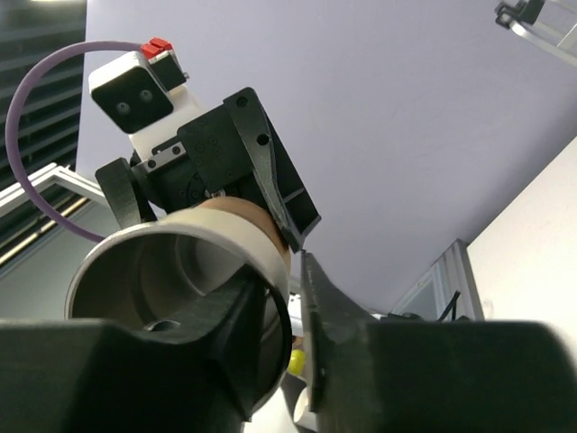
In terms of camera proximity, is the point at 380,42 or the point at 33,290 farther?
the point at 33,290

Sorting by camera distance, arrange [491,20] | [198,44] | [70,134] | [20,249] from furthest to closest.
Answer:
[20,249]
[70,134]
[198,44]
[491,20]

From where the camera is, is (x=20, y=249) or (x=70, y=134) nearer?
(x=70, y=134)

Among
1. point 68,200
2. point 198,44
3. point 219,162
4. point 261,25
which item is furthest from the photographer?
point 68,200

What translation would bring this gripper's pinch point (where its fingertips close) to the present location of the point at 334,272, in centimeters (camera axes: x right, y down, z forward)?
(10.1, 12.6, 73.5)

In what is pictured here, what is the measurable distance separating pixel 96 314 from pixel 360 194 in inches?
25.70

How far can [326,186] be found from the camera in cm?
74.9

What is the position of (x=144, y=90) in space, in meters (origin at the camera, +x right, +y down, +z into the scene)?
(-0.100, -0.083, 0.234)

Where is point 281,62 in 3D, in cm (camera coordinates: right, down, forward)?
(-2.4, -27.0, 62.9)

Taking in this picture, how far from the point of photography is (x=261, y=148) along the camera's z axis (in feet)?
0.703

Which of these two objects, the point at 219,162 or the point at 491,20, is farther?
the point at 491,20

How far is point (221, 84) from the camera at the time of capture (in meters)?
0.675

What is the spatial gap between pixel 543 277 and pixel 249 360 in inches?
21.18

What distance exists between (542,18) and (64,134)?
311.8 cm

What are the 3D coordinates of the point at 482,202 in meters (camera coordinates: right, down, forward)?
(0.367, -0.024, 0.690)

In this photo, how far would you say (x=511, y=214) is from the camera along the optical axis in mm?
619

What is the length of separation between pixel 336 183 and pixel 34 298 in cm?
317.3

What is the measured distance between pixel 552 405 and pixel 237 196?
230mm

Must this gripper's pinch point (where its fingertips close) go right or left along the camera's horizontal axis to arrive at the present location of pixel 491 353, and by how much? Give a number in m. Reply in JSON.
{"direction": "right", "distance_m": 0.023}

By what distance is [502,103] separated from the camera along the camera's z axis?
1.917 feet

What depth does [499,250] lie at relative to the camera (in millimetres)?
608

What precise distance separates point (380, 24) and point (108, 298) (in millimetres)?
581

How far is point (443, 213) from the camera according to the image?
0.723 meters

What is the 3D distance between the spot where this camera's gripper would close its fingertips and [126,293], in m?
0.064

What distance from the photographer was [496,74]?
56.4 cm

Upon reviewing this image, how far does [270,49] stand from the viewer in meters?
0.620

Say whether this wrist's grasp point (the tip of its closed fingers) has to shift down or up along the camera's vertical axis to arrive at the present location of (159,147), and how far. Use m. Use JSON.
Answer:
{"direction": "up", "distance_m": 0.067}
